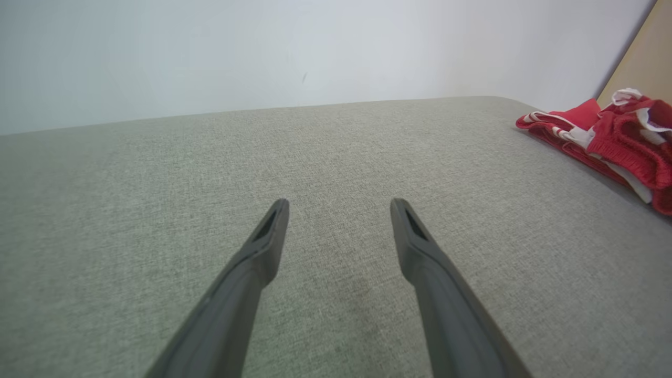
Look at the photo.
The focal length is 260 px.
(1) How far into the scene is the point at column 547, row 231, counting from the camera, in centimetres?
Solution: Approximately 18.0 cm.
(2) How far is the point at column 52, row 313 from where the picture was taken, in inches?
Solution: Approximately 4.0 in.
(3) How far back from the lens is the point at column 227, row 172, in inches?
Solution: Approximately 7.6 in.
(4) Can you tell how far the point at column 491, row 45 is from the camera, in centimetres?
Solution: Approximately 63.3 cm.
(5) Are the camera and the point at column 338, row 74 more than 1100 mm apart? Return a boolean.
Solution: False
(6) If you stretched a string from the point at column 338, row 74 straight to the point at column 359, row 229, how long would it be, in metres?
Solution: Approximately 0.433 m.
